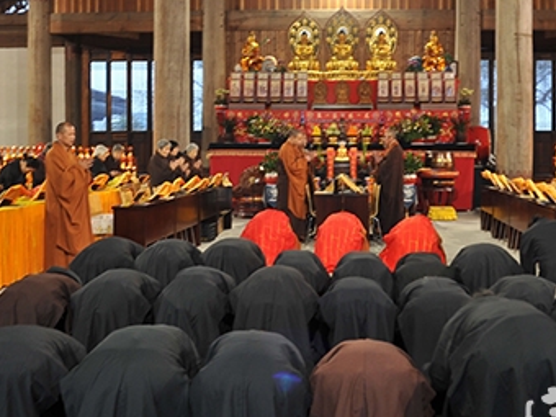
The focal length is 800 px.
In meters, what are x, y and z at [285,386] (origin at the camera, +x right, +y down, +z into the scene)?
(0.03, 0.66, 2.96)

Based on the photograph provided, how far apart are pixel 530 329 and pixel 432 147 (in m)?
12.3

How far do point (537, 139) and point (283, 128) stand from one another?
29.2 feet

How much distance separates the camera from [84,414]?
300cm

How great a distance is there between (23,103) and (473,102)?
12107 millimetres

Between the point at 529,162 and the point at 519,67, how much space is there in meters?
1.56

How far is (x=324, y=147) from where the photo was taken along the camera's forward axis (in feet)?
53.2

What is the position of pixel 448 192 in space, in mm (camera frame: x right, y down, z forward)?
(3191, -306, 14746)

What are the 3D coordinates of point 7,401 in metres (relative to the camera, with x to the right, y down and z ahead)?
(-1.03, 0.74, 3.13)

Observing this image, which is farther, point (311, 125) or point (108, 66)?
point (108, 66)

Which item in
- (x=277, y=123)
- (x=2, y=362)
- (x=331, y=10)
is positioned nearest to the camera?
(x=2, y=362)

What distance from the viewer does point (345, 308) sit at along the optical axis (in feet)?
13.4

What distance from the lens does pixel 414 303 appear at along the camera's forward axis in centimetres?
399

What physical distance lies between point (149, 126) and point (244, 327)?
63.5 feet

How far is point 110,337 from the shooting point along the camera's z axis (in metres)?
3.23

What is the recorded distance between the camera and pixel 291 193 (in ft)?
36.5

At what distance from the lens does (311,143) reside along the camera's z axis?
1661cm

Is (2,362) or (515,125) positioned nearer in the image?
(2,362)

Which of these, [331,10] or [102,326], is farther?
[331,10]

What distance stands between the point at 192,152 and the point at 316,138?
3560 millimetres

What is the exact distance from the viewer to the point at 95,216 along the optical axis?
404 inches

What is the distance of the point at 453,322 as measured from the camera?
3337 mm

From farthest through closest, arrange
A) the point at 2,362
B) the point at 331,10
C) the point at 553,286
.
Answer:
the point at 331,10 → the point at 553,286 → the point at 2,362
